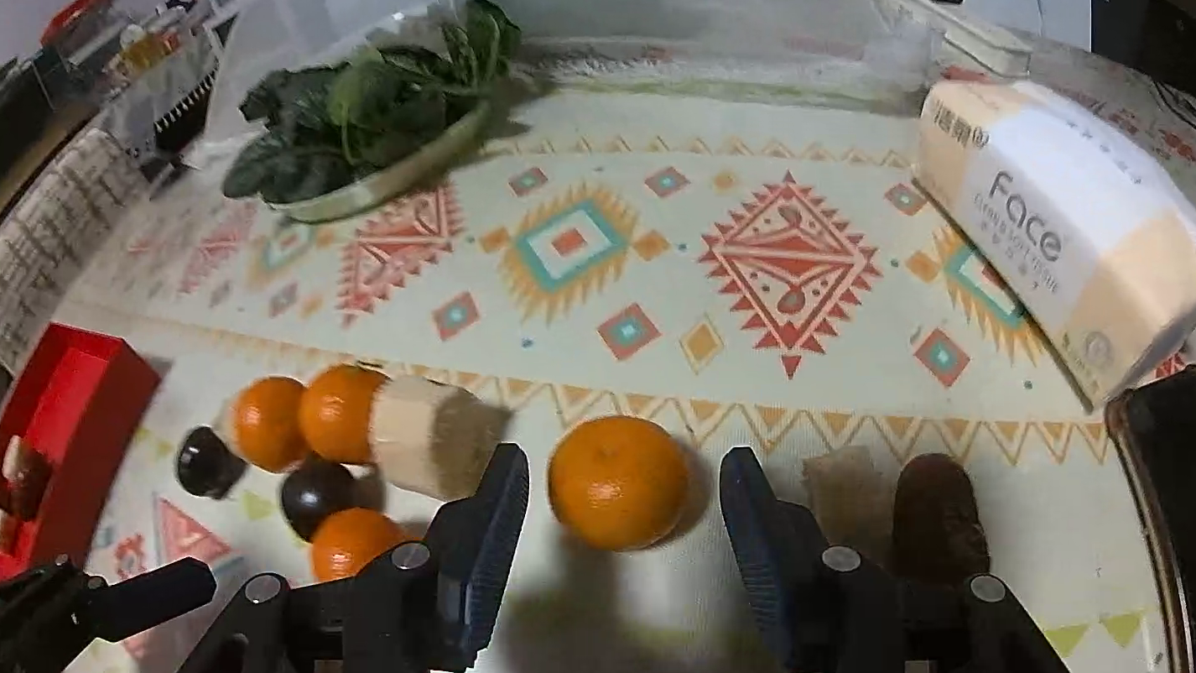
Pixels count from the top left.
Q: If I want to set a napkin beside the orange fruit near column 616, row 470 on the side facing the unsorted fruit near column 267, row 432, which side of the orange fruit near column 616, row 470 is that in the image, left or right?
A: left
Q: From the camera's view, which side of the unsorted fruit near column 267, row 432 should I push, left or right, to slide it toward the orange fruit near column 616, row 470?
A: left
